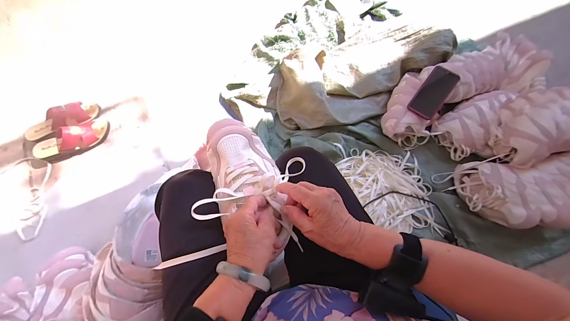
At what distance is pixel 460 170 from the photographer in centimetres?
78.0

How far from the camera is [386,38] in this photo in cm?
93.4

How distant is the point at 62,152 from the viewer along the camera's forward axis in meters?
0.784

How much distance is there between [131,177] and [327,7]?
3.233ft

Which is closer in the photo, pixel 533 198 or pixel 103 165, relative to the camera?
pixel 533 198

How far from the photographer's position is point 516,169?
72.9 cm

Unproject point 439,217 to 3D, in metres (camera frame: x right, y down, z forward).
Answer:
(0.476, 0.177, 0.757)

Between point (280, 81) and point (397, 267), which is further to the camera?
point (280, 81)

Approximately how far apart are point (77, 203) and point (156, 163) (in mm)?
258

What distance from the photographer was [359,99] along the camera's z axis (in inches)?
34.42

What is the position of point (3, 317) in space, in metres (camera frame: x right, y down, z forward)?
(-0.623, 0.347, 0.543)

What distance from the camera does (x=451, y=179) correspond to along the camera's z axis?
31.28 inches

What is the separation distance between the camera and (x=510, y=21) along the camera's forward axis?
3.406 ft

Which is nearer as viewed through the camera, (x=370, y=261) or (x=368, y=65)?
(x=370, y=261)

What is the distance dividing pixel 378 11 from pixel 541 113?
0.684 metres

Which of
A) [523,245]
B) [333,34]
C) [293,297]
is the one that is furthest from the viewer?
[333,34]

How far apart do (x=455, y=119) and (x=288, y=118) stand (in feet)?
1.750

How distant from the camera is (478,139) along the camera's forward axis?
0.768 meters

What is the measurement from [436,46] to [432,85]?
0.130m

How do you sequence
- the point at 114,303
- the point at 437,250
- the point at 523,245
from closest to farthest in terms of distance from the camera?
1. the point at 437,250
2. the point at 114,303
3. the point at 523,245

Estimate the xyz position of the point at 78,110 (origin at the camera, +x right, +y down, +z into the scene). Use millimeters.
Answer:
(-693, -167, 823)

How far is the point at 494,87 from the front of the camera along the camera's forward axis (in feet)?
2.790

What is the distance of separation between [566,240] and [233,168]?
1.048m
